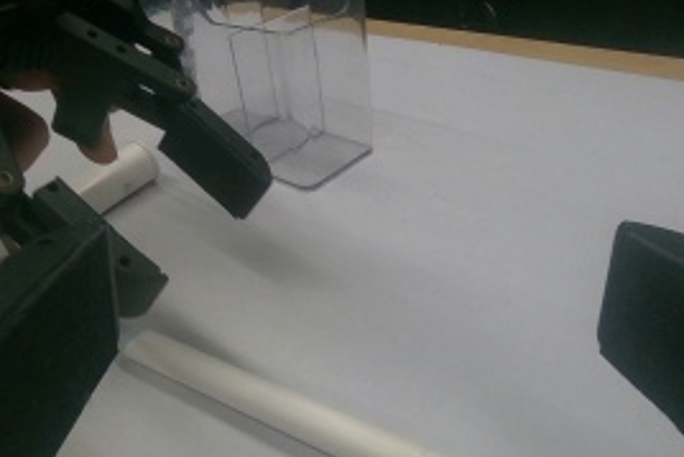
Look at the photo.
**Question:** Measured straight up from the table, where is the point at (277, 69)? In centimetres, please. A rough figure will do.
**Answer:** 7

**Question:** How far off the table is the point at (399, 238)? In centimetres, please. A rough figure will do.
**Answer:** 0

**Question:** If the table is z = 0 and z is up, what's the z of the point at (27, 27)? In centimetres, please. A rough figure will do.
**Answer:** 12

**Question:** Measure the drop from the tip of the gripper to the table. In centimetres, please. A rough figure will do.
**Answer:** 9

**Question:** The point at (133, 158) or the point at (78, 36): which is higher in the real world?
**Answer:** point at (78, 36)

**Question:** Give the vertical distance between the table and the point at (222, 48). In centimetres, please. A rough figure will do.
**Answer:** 7

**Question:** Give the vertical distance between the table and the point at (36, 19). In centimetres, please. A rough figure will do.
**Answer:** 12

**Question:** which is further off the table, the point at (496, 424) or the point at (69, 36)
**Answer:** point at (69, 36)

